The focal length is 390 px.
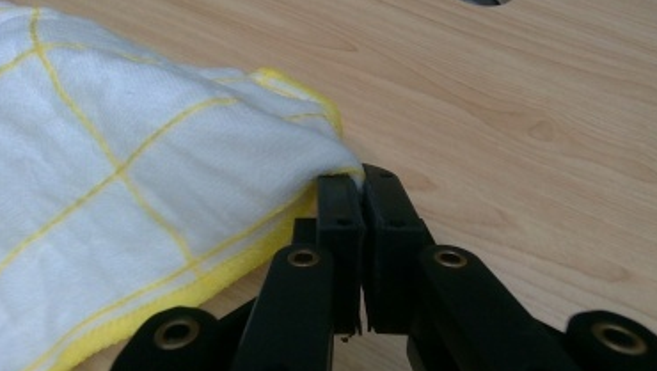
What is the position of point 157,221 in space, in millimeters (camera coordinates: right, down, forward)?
(-58, 12, 129)

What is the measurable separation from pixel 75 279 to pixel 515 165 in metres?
0.183

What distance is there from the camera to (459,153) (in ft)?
0.604

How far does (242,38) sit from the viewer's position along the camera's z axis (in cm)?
21.3

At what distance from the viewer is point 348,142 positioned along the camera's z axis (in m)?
0.182

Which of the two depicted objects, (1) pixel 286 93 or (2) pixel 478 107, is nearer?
(1) pixel 286 93

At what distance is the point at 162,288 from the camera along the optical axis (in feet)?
0.386

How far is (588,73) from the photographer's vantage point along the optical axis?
0.719 ft

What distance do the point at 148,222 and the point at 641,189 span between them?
8.36 inches

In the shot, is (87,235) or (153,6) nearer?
(87,235)

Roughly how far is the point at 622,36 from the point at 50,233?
1.031 feet

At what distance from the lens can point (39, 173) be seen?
0.446 ft

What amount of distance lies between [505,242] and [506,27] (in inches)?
5.68

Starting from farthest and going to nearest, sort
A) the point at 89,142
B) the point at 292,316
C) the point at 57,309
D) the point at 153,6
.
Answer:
1. the point at 153,6
2. the point at 89,142
3. the point at 57,309
4. the point at 292,316

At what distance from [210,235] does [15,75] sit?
0.316 feet

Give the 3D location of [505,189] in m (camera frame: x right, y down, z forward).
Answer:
(0.079, 0.002, 0.176)

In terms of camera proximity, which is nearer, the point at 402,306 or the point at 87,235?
the point at 402,306

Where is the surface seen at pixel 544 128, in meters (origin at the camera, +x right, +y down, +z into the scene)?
(0.108, -0.029, 0.196)

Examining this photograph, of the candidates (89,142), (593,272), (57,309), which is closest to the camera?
(57,309)

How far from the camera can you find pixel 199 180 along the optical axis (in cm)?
12.4

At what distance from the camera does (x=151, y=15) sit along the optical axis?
0.716 ft

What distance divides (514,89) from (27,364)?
231 millimetres

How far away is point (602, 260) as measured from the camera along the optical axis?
0.530 feet
